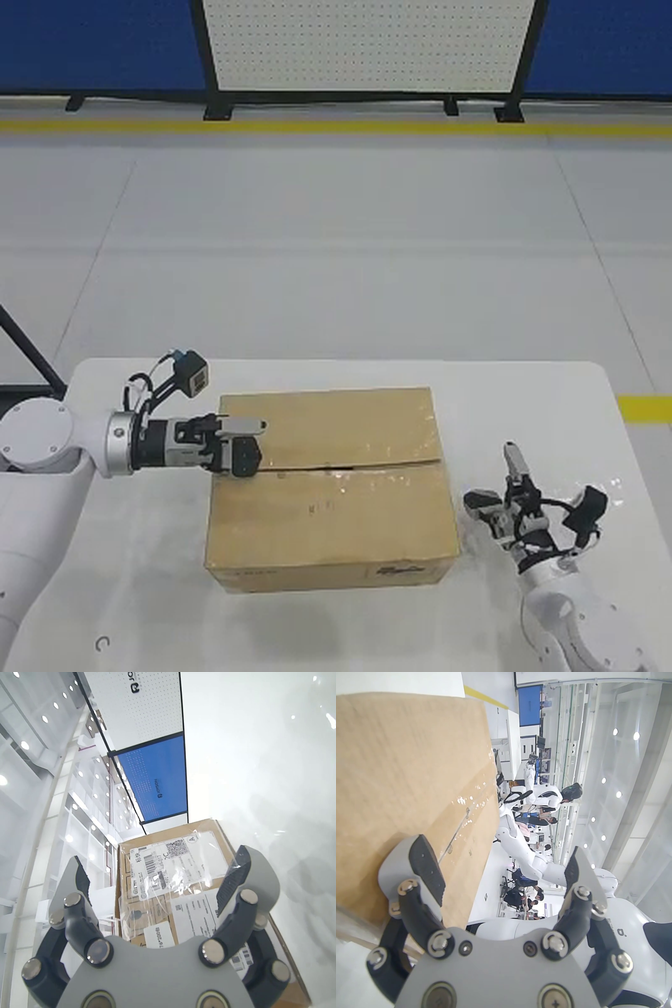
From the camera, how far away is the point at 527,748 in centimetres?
268.7

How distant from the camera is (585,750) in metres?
7.234

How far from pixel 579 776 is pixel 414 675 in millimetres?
8900

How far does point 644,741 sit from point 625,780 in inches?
63.91

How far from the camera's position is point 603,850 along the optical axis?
302.38 inches

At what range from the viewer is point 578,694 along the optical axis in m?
6.087

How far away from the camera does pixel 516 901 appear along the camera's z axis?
5.071 meters

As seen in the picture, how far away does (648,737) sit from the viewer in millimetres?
5628

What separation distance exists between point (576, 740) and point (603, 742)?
1.162 m

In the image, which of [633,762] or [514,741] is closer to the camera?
[514,741]

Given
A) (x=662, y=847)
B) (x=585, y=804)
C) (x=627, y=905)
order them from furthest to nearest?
(x=585, y=804) > (x=662, y=847) > (x=627, y=905)

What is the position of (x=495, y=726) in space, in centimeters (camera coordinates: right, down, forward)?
(-19.3, -243.9, 320.1)

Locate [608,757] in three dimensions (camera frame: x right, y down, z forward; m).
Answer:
(4.747, -3.749, 6.897)

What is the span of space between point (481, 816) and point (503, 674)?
228.13 inches

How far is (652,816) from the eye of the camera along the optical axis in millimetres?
5946

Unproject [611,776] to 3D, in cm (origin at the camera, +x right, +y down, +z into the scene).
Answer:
(491.5, -288.9, 696.2)

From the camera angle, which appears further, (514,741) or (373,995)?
(514,741)

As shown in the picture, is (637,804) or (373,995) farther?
(637,804)

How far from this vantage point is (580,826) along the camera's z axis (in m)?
8.422

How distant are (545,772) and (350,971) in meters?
9.312

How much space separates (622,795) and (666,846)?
9.138ft

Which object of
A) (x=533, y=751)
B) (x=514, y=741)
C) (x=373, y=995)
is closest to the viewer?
(x=373, y=995)

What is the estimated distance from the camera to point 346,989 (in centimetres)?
18.6
